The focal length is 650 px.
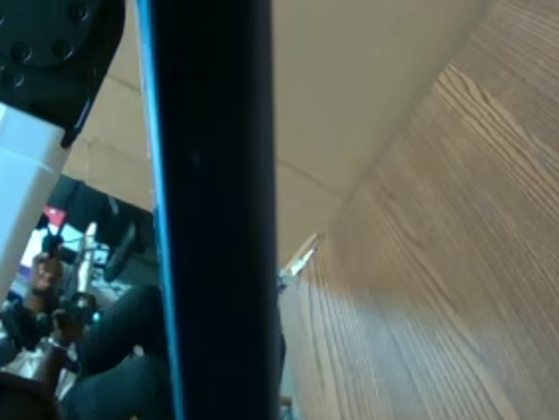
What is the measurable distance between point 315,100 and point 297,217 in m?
0.18

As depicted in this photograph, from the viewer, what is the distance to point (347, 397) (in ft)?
2.43

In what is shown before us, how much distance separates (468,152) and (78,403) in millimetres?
1769

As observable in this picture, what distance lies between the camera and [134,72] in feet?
2.71

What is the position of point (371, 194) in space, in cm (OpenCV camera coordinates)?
(12.2, -2.1, 88.8)

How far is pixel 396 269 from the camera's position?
754 mm

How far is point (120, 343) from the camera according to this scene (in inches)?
94.22

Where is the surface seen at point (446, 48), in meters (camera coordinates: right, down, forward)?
(0.218, -0.211, 0.866)

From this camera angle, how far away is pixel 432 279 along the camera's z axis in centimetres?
68.8

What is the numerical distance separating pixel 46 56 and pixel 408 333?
546 mm

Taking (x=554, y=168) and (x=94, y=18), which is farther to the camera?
(x=554, y=168)

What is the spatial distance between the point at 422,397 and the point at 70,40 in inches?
20.40

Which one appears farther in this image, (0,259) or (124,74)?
(124,74)

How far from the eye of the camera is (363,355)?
2.446 ft

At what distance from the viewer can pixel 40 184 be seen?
24.6 centimetres

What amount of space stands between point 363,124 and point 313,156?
0.08m

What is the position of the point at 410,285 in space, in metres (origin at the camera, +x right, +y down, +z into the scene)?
(0.143, 0.083, 0.717)

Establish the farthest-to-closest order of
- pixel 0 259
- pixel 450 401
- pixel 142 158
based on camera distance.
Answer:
pixel 142 158 → pixel 450 401 → pixel 0 259

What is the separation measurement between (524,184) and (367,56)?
1.023 feet

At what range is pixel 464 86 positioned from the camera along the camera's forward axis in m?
0.79

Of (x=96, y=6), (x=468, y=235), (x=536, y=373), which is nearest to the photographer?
(x=96, y=6)

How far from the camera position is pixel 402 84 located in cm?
87.9

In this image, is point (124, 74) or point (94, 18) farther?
point (124, 74)
